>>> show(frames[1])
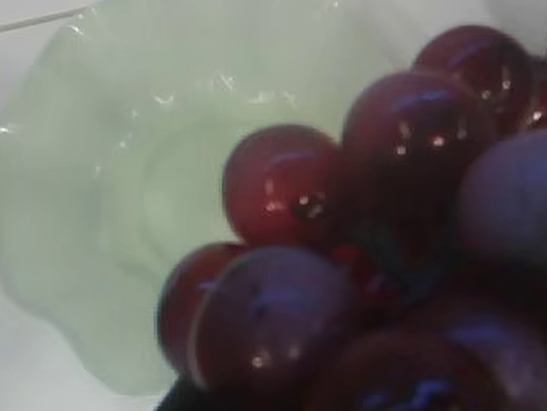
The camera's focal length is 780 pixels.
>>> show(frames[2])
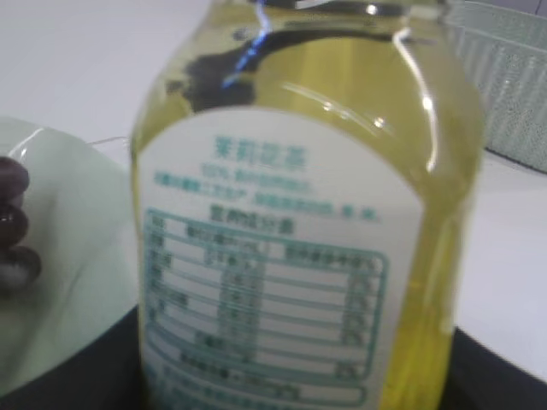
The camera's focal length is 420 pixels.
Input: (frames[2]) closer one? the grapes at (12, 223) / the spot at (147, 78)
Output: grapes at (12, 223)
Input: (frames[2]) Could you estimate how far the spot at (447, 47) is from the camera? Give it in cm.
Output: 36.3
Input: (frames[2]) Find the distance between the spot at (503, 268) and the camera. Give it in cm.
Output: 24.7
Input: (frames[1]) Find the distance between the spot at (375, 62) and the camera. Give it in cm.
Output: 39.1
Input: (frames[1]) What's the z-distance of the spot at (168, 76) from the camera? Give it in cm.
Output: 42.8
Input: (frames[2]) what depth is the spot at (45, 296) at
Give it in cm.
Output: 17.9
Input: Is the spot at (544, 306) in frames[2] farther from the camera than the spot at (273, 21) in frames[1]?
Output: no
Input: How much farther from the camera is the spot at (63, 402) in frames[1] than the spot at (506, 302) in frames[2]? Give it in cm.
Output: 17.5
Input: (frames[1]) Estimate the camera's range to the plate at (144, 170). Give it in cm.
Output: 43.0
